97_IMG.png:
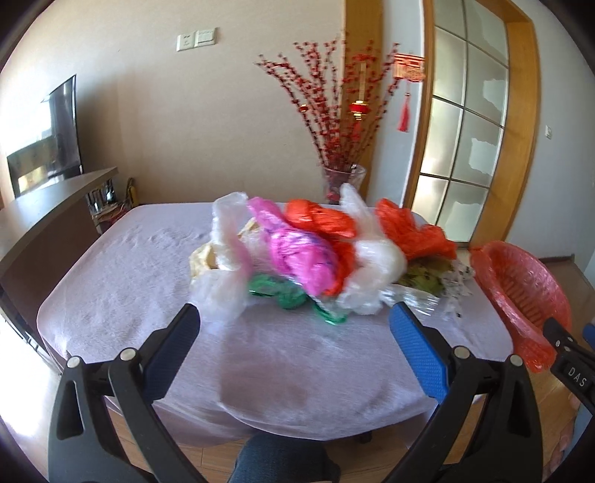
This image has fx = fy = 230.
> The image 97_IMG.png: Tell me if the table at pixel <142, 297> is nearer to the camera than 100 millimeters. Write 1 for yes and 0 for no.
0
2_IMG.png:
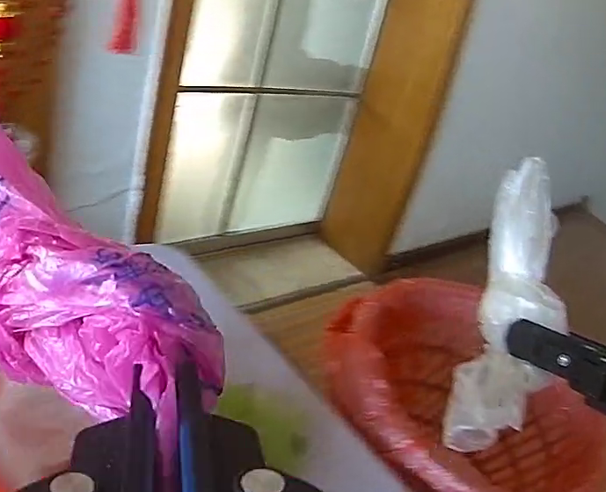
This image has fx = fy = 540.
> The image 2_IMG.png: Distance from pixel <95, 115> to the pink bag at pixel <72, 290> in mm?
917 millimeters
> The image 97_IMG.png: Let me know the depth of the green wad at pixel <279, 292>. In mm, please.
227 millimeters
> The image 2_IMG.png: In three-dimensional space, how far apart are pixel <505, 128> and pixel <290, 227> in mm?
1016 millimeters
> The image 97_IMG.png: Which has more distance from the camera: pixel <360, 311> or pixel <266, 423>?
pixel <360, 311>
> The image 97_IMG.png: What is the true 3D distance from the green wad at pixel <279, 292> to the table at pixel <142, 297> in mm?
181 millimeters
